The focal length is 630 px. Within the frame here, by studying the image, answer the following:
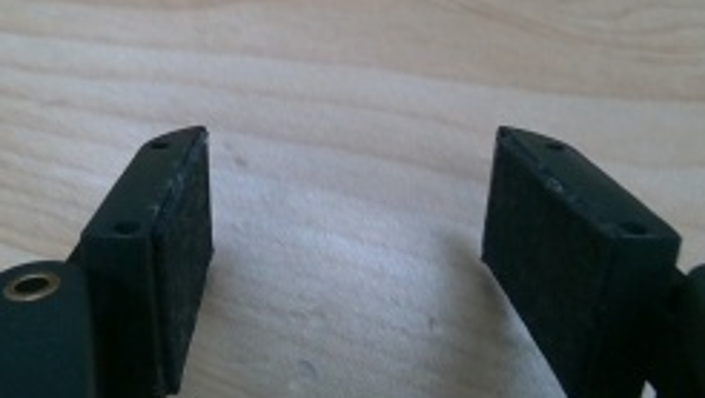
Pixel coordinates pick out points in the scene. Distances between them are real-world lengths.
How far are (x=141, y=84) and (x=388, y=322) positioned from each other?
0.07 metres

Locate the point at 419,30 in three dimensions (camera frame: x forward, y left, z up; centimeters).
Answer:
(13.8, -1.5, 3.8)

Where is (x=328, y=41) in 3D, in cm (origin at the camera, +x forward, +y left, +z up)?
(13.5, 0.5, 3.5)

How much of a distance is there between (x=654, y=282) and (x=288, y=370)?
0.187ft

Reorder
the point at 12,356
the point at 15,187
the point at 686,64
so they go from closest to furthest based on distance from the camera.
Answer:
the point at 12,356, the point at 15,187, the point at 686,64

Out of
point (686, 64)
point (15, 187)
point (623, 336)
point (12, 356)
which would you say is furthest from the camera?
point (686, 64)

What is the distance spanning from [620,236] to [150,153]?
0.197ft

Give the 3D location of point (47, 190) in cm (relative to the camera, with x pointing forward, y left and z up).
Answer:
(11.4, 5.8, 0.2)

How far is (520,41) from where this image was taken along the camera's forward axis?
0.456 feet

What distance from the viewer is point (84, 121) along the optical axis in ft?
0.40

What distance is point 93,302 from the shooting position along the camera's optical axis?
6.7 cm

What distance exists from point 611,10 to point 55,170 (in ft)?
0.41

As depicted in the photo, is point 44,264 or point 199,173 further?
point 199,173

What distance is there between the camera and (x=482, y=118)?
0.423 feet

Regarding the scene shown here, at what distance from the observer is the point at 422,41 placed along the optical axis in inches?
5.40

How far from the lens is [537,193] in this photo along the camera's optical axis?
0.08 meters

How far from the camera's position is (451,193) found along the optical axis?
0.12 metres

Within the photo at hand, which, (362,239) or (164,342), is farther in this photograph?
(362,239)

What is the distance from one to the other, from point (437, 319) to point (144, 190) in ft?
0.19

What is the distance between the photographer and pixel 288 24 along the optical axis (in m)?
0.14

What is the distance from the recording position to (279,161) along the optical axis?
0.396 feet
